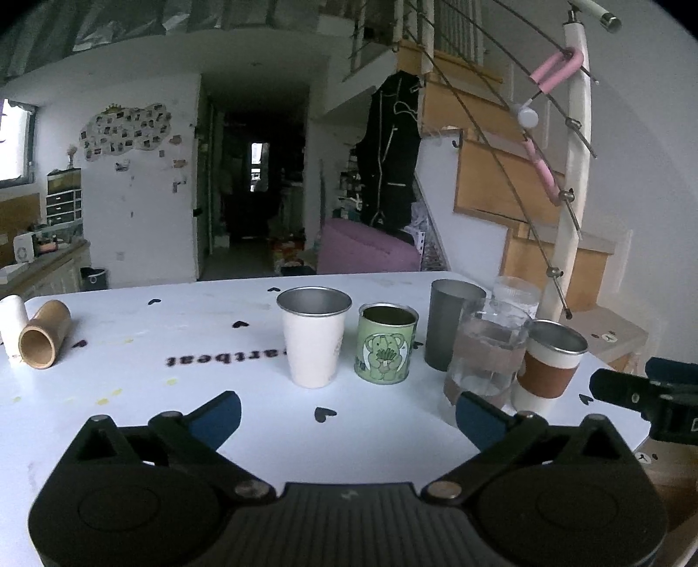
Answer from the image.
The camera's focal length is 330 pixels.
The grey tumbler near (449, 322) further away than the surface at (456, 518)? yep
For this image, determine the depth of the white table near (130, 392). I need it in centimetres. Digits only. 31.0
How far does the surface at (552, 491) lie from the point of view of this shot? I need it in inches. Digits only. 2.0
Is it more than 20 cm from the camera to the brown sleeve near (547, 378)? yep
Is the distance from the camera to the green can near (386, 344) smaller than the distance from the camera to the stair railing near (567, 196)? yep
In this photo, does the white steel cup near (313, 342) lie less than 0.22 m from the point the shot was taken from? nope
